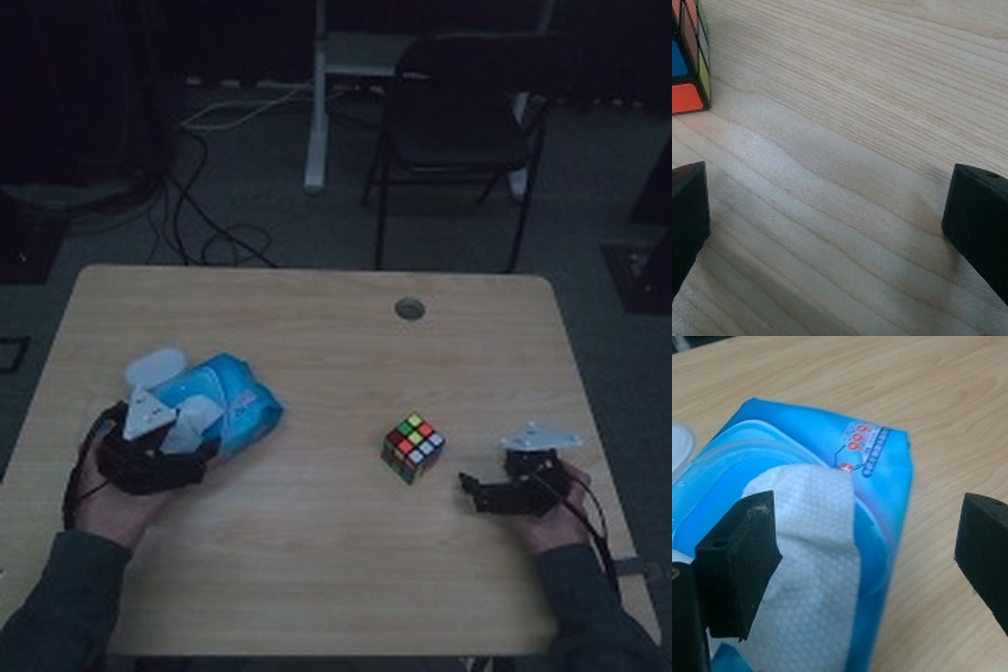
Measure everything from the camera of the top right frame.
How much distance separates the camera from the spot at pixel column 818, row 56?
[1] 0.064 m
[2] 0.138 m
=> 2
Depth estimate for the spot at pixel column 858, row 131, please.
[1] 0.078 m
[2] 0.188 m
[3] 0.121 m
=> 3
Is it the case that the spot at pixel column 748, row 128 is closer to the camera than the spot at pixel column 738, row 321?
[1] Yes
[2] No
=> 2
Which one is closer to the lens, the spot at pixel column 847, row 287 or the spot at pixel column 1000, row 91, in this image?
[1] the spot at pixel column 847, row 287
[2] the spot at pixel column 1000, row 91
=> 1
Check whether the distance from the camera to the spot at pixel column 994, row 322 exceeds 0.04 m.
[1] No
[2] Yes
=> 2
